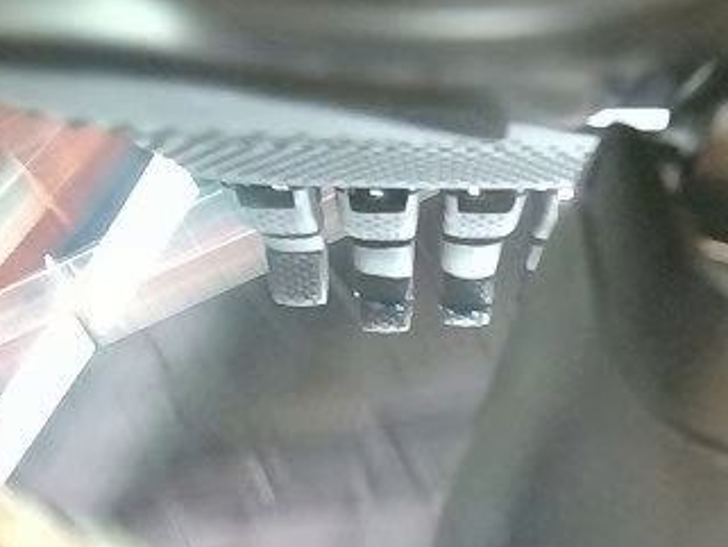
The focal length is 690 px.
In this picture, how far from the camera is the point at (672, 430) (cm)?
6
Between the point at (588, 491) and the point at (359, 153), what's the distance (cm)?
4
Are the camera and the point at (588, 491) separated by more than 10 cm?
no
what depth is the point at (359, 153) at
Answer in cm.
8
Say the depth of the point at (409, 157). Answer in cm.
8
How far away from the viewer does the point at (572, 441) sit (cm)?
7
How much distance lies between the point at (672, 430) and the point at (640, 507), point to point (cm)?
1
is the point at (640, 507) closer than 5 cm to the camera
no
